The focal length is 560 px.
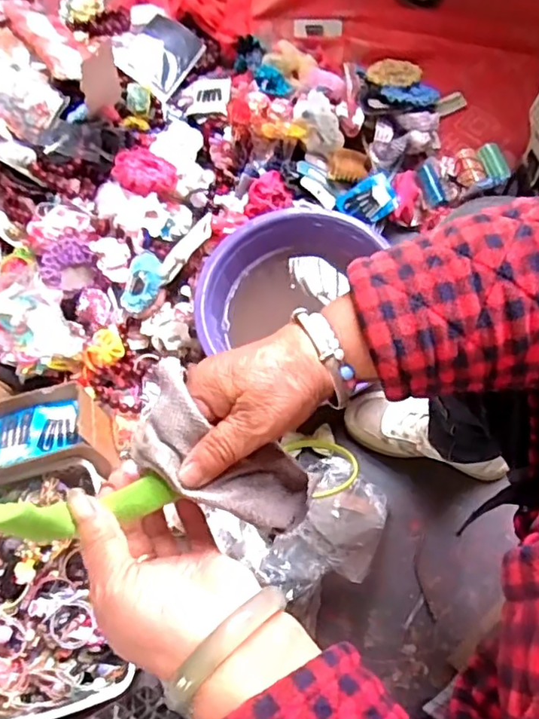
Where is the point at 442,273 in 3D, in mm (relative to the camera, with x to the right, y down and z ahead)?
(96, -46, 305)

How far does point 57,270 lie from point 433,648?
785mm

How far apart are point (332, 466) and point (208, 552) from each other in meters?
0.429

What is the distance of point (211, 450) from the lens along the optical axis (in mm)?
313

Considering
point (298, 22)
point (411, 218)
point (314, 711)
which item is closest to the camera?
point (314, 711)

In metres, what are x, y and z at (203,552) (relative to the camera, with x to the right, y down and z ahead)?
(-0.039, 0.120, 0.341)

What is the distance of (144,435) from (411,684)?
22.78 inches

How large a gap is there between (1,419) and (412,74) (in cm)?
85.8

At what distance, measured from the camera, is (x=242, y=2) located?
114.8 cm

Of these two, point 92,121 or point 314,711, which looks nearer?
point 314,711

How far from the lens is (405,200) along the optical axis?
914 mm

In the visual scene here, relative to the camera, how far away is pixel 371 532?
689 millimetres

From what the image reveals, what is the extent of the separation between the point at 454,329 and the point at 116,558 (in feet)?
0.700

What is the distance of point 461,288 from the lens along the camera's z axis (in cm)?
29.9

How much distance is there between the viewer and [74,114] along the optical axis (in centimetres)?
100.2

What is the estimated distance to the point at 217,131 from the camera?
1000mm

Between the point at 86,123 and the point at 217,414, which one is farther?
the point at 86,123

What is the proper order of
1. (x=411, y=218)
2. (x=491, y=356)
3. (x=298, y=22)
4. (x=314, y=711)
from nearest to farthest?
(x=314, y=711) → (x=491, y=356) → (x=411, y=218) → (x=298, y=22)

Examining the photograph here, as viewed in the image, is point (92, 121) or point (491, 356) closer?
point (491, 356)

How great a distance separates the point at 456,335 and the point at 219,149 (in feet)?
2.623

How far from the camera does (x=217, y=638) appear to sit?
0.260 meters

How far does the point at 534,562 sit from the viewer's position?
24.1 cm

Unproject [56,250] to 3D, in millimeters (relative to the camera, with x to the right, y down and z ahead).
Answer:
(-318, -158, 936)
